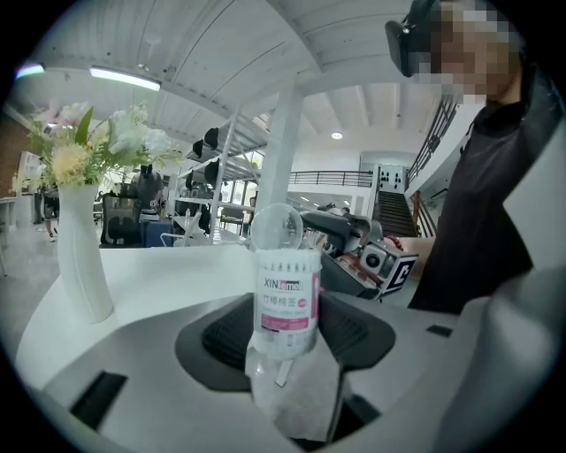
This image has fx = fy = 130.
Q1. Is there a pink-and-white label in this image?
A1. Yes.

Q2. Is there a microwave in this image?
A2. No.

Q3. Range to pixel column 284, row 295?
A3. 3.0 inches.

